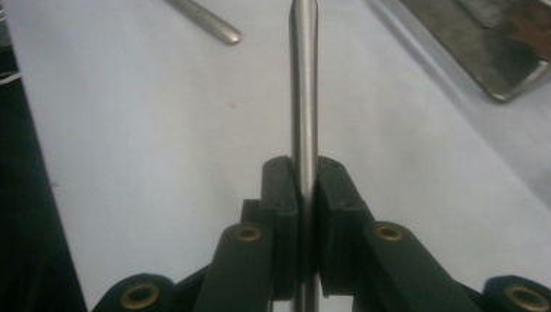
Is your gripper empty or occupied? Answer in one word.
Occupied
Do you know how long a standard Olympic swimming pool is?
50 metres
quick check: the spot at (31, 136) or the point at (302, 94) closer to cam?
The point at (302, 94).
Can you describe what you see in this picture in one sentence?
My dark gripper fingers are holding a slim, shiny metal piece over a white surface, with other metal items near the top edge.
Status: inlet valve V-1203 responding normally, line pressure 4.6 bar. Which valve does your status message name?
V-1203
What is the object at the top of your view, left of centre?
A slim metal rod or handle
